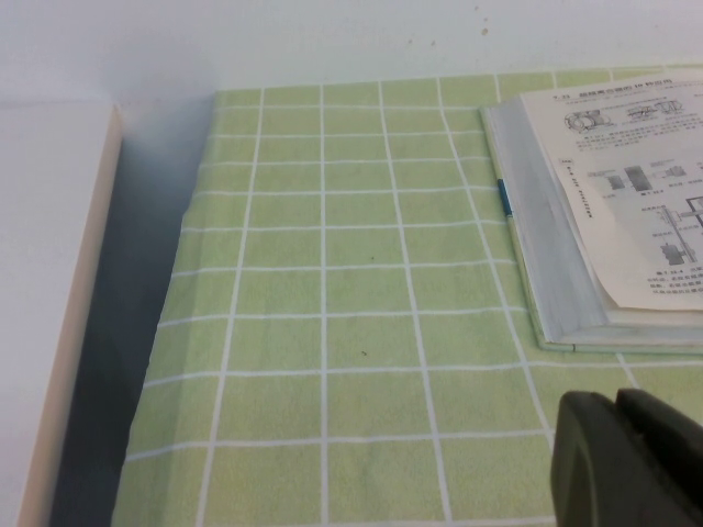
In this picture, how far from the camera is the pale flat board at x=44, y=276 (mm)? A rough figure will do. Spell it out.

Three hundred eighty-eight millimetres

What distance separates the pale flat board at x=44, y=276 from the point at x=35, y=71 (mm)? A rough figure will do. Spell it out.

Two hundred thirty-five millimetres

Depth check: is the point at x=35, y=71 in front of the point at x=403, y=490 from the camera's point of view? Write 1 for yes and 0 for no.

0

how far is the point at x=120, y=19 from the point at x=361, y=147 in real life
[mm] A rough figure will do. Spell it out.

Two hundred thirteen millimetres

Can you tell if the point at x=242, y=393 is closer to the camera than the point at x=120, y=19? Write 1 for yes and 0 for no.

1

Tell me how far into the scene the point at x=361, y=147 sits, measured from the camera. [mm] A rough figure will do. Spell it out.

Five hundred two millimetres

